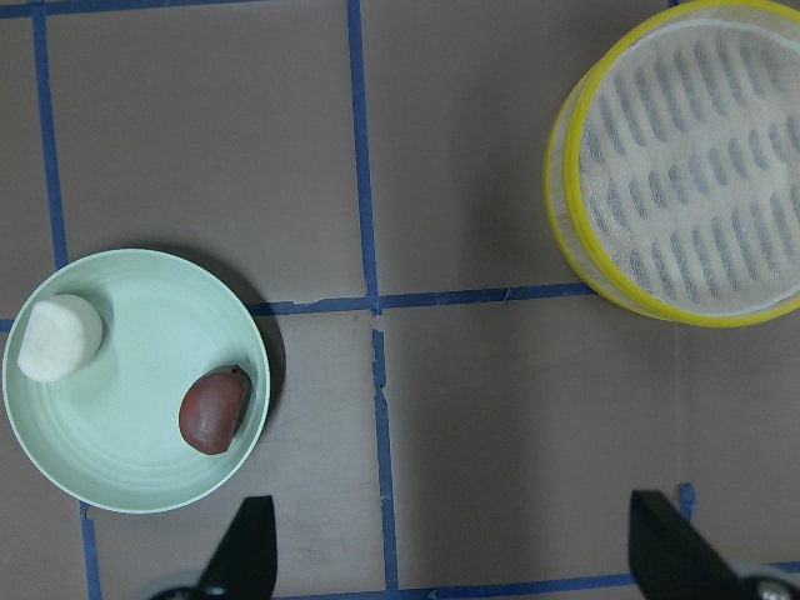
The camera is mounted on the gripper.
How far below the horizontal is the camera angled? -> Approximately 87°
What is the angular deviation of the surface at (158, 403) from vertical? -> Approximately 89°
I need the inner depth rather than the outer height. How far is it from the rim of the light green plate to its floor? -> Approximately 2.2 cm
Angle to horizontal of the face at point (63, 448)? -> Approximately 33°
